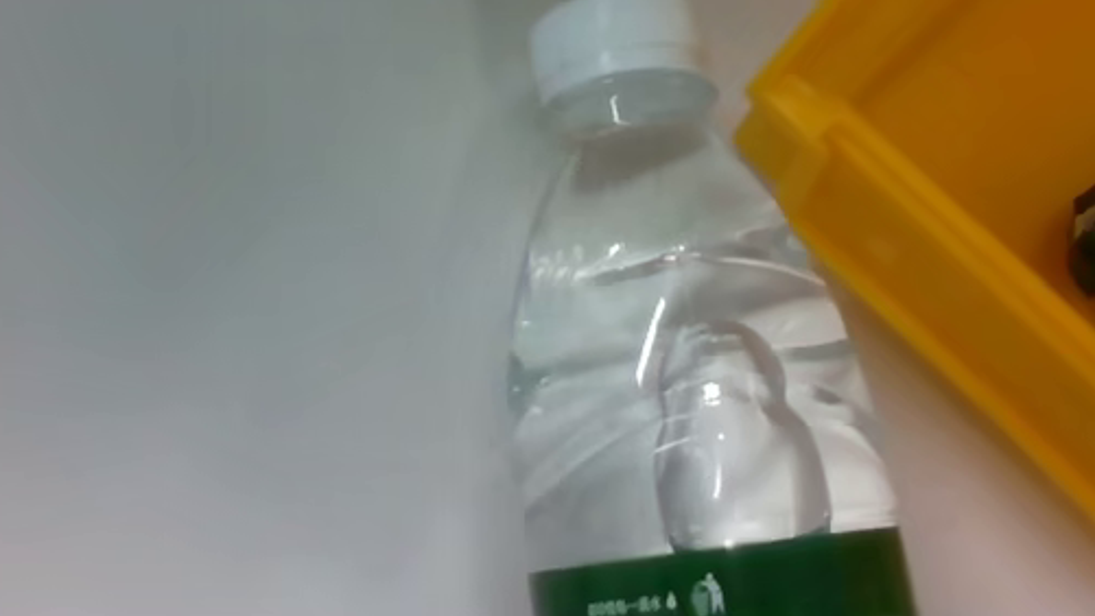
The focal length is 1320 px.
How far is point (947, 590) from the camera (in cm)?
24.9
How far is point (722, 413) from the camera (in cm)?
20.5
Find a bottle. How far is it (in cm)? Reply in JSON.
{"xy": [700, 464], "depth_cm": 20.2}
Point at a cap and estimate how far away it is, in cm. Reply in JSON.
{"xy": [613, 31], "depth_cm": 24.0}
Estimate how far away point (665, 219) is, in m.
0.227
